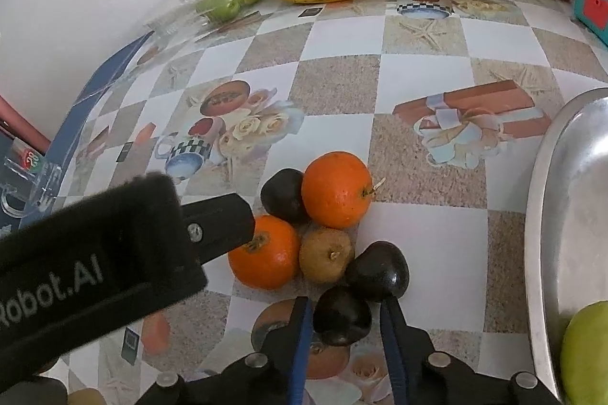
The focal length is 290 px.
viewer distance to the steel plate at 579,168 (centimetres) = 12
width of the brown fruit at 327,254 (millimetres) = 23
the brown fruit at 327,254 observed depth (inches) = 5
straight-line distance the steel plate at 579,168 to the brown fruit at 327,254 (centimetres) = 15
